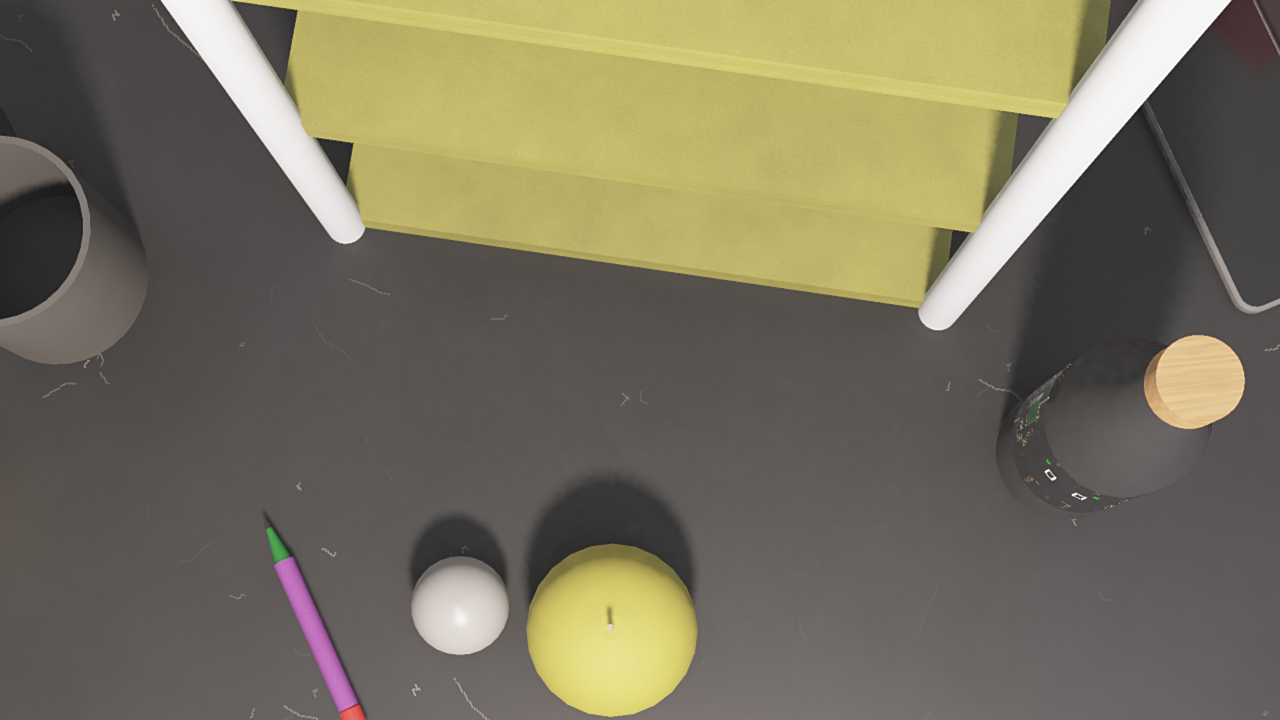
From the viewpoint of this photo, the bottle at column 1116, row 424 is 0.739 m away.
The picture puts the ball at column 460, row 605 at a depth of 0.858 m.
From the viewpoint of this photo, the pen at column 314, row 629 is 0.890 m away.
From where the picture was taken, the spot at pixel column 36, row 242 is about 0.924 m away.
